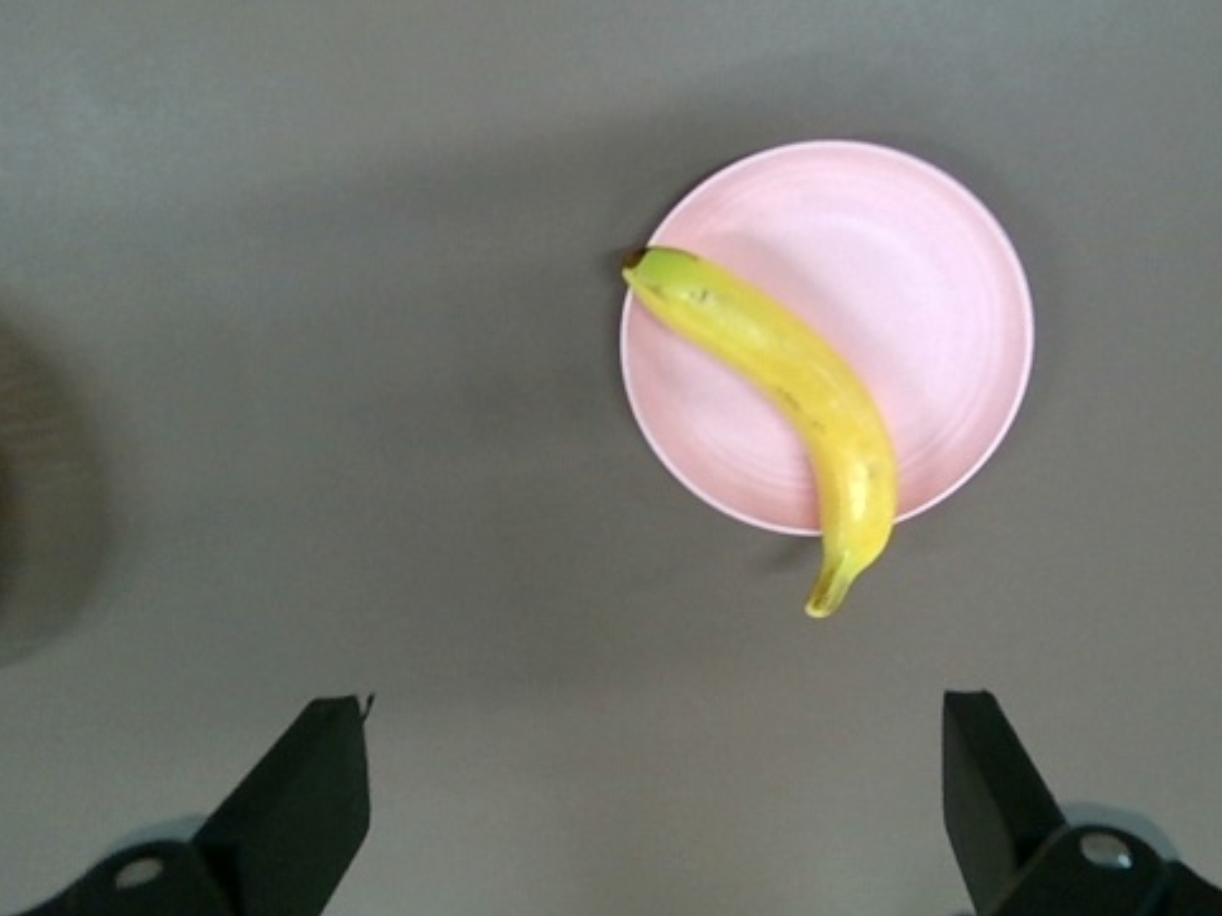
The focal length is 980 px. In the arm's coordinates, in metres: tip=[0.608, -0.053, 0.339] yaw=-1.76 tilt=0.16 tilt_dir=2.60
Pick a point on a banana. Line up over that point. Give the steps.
Banana: at (709, 307)
Where the gripper would land: (725, 315)
Offset right in the picture ≈ -0.007 m
Offset up in the picture ≈ 0.004 m
Picture right, in the arm's axes = (cos(yaw), sin(yaw)) = (cos(-1.76), sin(-1.76)) = (-0.188, -0.982)
Picture up, in the arm's axes = (-sin(yaw), cos(yaw)) = (0.982, -0.188)
Move = offset right × picture right + offset up × picture up = -0.007 × (-0.188, -0.982) + 0.004 × (0.982, -0.188) = (0.005, 0.006) m
Target = tip + move = (0.608, -0.053) + (0.005, 0.006) = (0.613, -0.047) m
Distance to move = √(0.005² + 0.006²) = 0.008 m
Lined up already (within 0.02 m)? 0.008 < 0.02, so yes
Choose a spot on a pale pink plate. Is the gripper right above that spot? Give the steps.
Pale pink plate: at (851, 231)
Where the gripper would land: (725, 315)
Offset right in the picture ≈ 0.060 m
Offset up in the picture ≈ 0.032 m
Picture right, in the arm's axes = (cos(yaw), sin(yaw)) = (cos(-1.76), sin(-1.76)) = (-0.188, -0.982)
Picture up, in the arm's axes = (-sin(yaw), cos(yaw)) = (0.982, -0.188)
Move = offset right × picture right + offset up × picture up = 0.060 × (-0.188, -0.982) + 0.032 × (0.982, -0.188) = (0.020, -0.065) m
Target = tip + move = (0.608, -0.053) + (0.020, -0.065) = (0.628, -0.118) m
Distance to move = √(0.020² + (-0.065)²) = 0.068 m
Lined up (within 0.02 m)? 0.068 ≥ 0.02, so no
